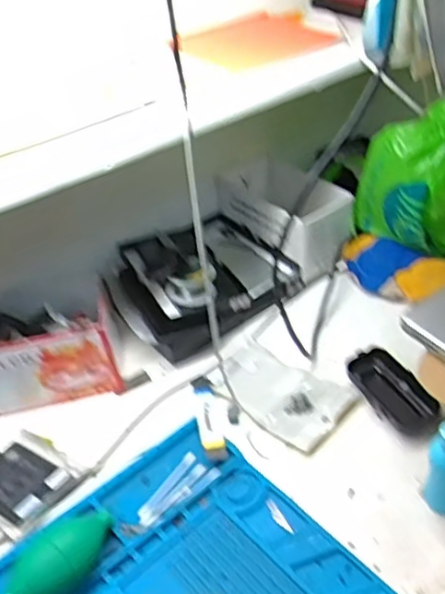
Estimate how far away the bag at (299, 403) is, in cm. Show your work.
Edges: (227, 357), (336, 427)
True span ≈ 13.8 cm
Span in the image = √((336 − 227)² + (427 − 357)²) = 130 px
Focal length ≈ 610 px
Depth = focal length × true span / span in the image = 610 × 13.8 / 130 = 64.8 cm
